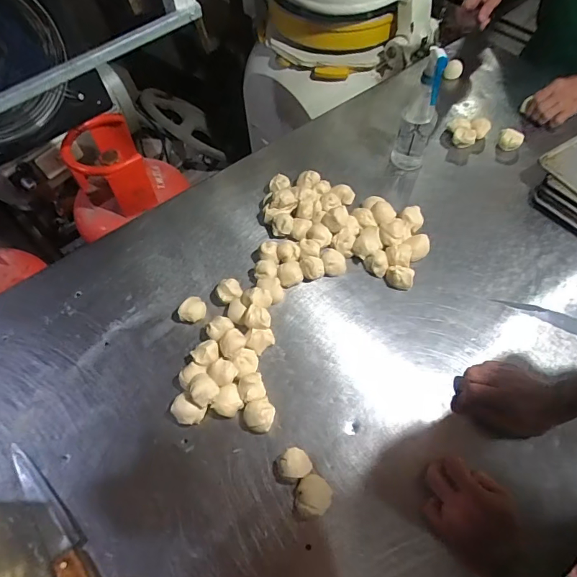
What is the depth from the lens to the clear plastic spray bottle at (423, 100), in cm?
79.4
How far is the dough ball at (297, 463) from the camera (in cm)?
59.0
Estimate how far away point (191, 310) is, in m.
0.702
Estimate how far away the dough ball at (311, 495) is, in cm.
57.5
